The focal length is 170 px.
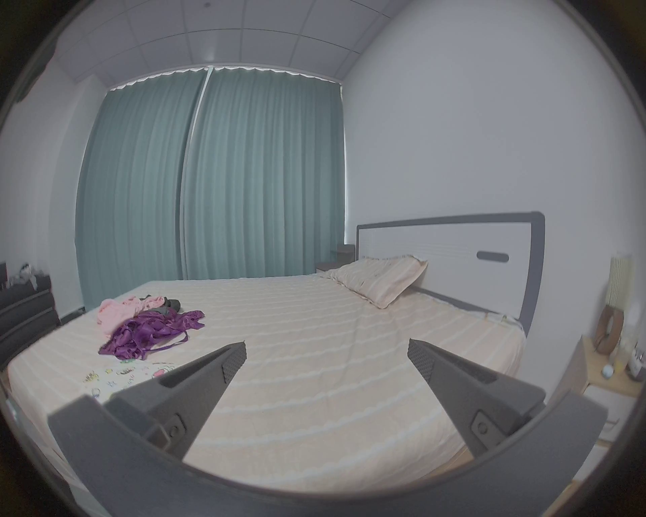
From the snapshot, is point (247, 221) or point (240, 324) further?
point (247, 221)

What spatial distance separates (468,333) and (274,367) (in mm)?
668

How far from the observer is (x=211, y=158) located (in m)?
1.401

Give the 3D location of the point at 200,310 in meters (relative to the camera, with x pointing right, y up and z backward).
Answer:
(-0.588, -0.246, -0.718)

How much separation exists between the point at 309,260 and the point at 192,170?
5.098 feet

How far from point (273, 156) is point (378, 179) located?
43.49 inches

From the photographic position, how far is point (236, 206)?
156.4 cm

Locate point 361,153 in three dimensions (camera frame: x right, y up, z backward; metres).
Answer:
(0.392, 1.066, -1.578)

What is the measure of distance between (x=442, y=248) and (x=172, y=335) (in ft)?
4.196

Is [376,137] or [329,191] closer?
[376,137]

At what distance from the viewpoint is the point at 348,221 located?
192.9 cm

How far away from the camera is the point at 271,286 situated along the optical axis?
3.931 ft

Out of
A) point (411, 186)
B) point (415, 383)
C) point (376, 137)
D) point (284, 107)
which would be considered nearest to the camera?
point (415, 383)

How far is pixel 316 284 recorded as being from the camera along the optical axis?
1.230m

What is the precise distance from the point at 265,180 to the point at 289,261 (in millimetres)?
876

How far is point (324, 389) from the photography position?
0.335m

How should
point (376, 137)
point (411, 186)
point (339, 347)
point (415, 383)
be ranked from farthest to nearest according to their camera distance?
point (376, 137), point (411, 186), point (339, 347), point (415, 383)

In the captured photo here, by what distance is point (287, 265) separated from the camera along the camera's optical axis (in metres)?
1.834

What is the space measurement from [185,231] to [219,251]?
0.391 m

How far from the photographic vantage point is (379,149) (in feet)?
4.310

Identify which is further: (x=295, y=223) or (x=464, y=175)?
(x=295, y=223)

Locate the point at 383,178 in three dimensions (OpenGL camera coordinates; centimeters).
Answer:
(50.1, 65.7, -130.3)

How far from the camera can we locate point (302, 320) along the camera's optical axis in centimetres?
67.8
